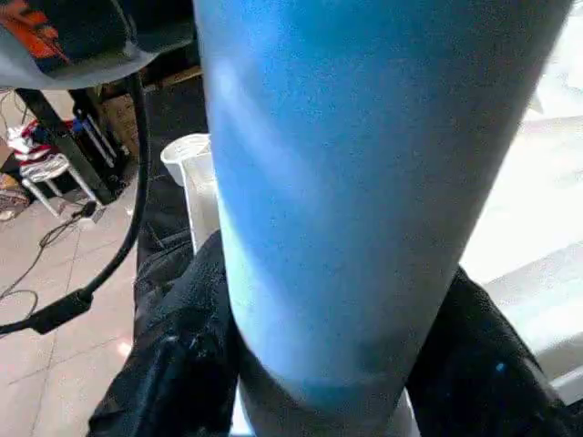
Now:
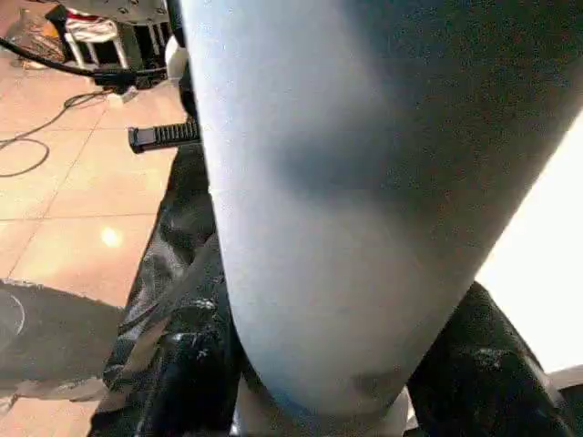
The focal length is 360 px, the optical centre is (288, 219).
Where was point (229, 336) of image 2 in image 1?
on the gripper
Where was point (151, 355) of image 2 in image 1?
on the gripper
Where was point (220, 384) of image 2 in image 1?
on the gripper
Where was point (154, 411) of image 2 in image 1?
on the gripper
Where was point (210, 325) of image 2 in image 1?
on the gripper
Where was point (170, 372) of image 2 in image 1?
on the gripper
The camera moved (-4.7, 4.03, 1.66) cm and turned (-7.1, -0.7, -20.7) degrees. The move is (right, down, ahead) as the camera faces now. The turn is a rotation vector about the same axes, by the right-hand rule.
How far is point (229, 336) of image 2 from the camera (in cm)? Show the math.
Same point in image 1: it moves with the camera, so can't triangulate
Estimated depth ≈ 7.3 cm
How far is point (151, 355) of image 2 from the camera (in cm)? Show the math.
Same point in image 1: it moves with the camera, so can't triangulate
Estimated depth ≈ 6.3 cm
